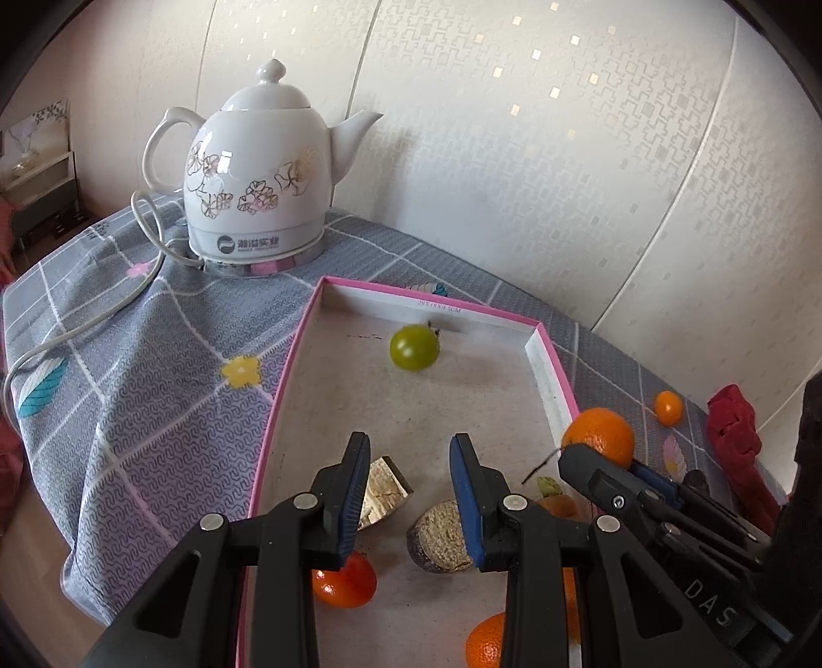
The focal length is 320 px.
* **the green round fruit at pixel (415, 346) grip opening:** 33 mm
* **less depth (the pink-rimmed box at pixel (498, 384) vs the red tomato at pixel (349, 588)):** the red tomato
* **camera range to the green round fruit at pixel (415, 346):** 202 mm
